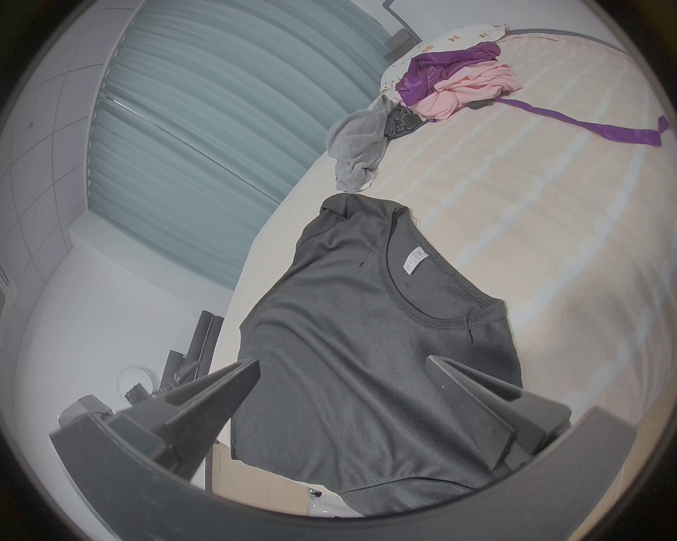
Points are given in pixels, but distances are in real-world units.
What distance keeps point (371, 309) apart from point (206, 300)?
8.819ft

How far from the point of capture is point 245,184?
1.47 meters

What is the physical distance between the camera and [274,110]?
3.502 ft

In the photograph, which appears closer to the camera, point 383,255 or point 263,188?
point 383,255

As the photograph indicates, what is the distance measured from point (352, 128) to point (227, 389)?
1.658 feet

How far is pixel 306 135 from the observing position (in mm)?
1241

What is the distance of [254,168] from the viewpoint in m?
1.38

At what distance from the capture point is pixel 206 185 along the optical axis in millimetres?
1405

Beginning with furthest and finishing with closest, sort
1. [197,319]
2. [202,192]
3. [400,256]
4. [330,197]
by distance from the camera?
1. [197,319]
2. [202,192]
3. [330,197]
4. [400,256]

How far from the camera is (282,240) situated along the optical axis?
27.65 inches

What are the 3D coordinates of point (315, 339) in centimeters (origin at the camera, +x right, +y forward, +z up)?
(-3.3, 26.0, -10.2)

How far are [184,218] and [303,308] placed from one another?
2.15 metres

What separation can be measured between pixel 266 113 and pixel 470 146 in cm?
153.5

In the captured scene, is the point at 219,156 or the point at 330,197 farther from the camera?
the point at 219,156

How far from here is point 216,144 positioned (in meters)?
1.17

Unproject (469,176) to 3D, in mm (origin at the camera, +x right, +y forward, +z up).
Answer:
(168, 185, 119)

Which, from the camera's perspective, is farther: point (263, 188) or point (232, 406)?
point (263, 188)

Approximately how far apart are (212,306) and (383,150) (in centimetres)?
266.6

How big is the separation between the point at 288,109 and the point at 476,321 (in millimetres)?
1655

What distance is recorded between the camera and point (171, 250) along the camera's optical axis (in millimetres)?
1843

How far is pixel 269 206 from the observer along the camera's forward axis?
1.66 meters

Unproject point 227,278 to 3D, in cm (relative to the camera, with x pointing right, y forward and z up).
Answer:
(-156.3, 236.0, -12.4)

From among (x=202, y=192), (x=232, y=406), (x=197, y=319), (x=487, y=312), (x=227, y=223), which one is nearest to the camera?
(x=232, y=406)
